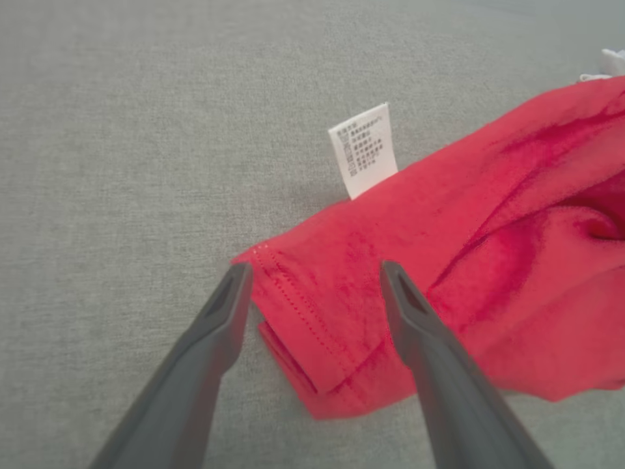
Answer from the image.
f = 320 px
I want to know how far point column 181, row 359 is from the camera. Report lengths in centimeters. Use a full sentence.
Seen from the camera, point column 181, row 359 lies at a depth of 6.8 centimeters.
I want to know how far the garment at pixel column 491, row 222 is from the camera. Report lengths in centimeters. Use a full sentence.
Seen from the camera, the garment at pixel column 491, row 222 lies at a depth of 14.8 centimeters.
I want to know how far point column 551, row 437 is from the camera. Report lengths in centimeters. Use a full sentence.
Seen from the camera, point column 551, row 437 lies at a depth of 14.0 centimeters.
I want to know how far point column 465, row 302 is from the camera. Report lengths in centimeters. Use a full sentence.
Seen from the camera, point column 465, row 302 lies at a depth of 13.3 centimeters.
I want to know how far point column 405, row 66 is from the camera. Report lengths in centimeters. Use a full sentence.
Seen from the camera, point column 405, row 66 lies at a depth of 24.7 centimeters.
